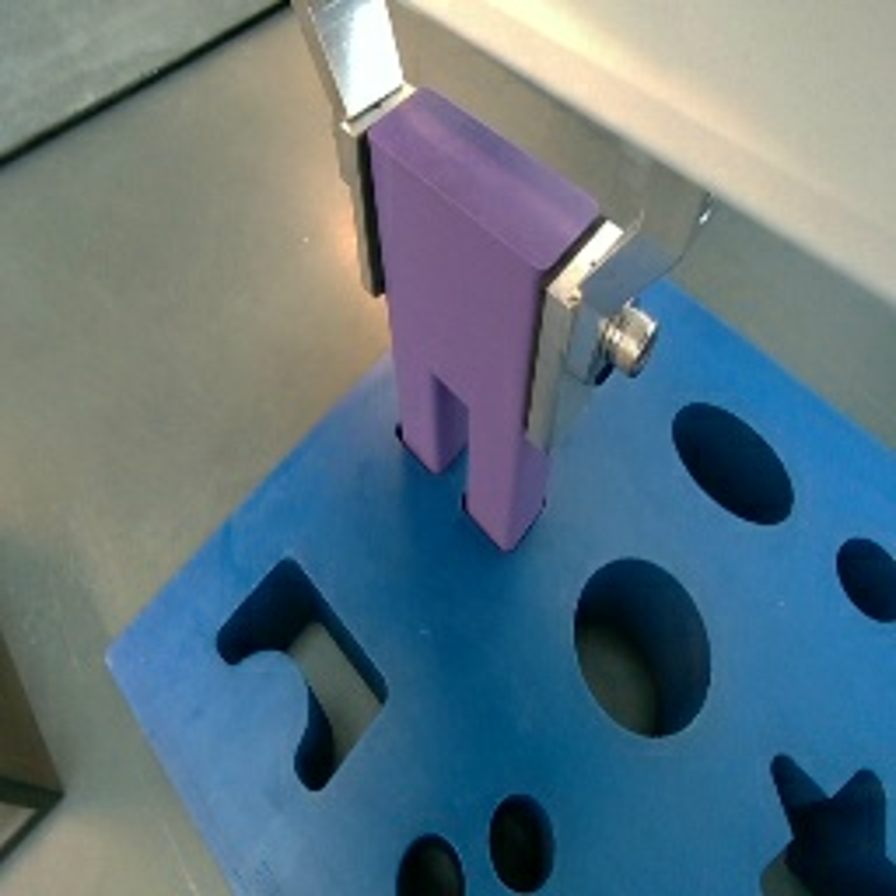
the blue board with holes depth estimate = 0.19 m
